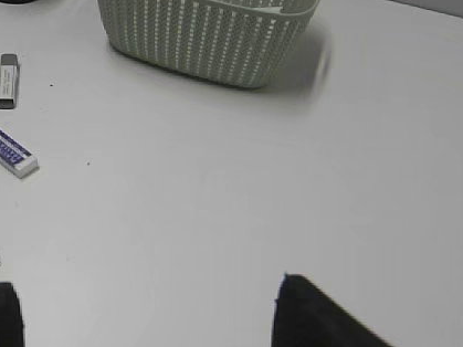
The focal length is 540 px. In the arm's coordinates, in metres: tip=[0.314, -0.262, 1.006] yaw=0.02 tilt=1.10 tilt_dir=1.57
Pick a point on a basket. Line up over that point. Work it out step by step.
Basket: at (203, 12)
Spot straight below the gripper: below the image
Offset right in the image ≈ 0.056 m
Offset up in the image ≈ 0.352 m
Image right, in the arm's axes = (cos(yaw), sin(yaw)) = (cos(0.02), sin(0.02)) = (1.000, 0.020)
Image up, in the arm's axes = (-sin(yaw), cos(yaw)) = (-0.020, 1.000)
Move = offset right × image right + offset up × image up = 0.056 × (1.000, 0.020) + 0.352 × (-0.020, 1.000) = (0.049, 0.353) m
Target = tip + move = (0.314, -0.262) + (0.049, 0.353) = (0.363, 0.091) m
Distance to move = √(0.049² + 0.353²) = 0.356 m
Lined up already (within 0.02 m)? 0.356 ≥ 0.02, so no
